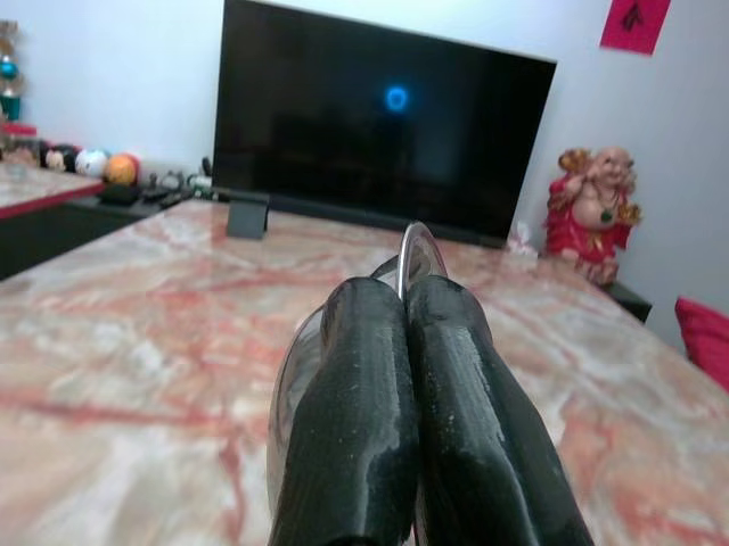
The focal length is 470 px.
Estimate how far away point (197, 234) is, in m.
0.804
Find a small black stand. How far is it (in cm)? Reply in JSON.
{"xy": [246, 215], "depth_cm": 82.2}
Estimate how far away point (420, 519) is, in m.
0.064
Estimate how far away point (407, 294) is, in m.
0.100
